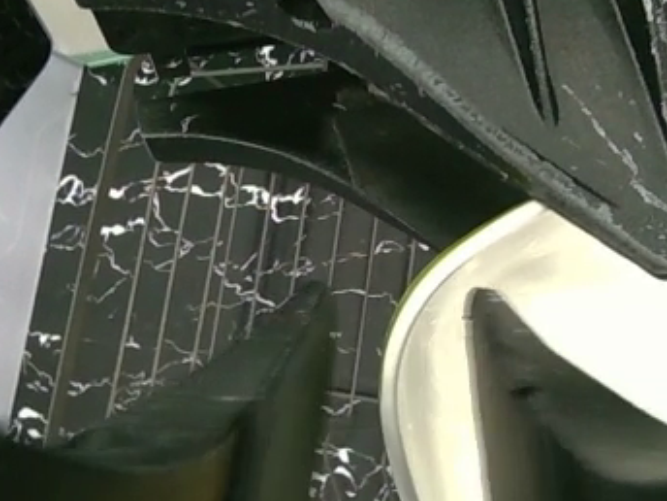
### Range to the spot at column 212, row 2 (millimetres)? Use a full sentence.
The spot at column 212, row 2 lies at roughly 128 mm from the camera.

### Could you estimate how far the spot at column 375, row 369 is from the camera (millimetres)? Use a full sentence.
Looking through the camera, the spot at column 375, row 369 is about 500 mm away.

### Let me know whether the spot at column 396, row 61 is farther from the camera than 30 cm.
no

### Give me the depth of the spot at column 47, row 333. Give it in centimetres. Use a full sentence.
The distance from the camera to the spot at column 47, row 333 is 68.1 cm.

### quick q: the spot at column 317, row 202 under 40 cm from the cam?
no

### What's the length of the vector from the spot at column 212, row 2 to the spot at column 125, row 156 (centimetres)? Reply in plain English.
Straight-line distance, the spot at column 212, row 2 to the spot at column 125, row 156: 56.8 cm.

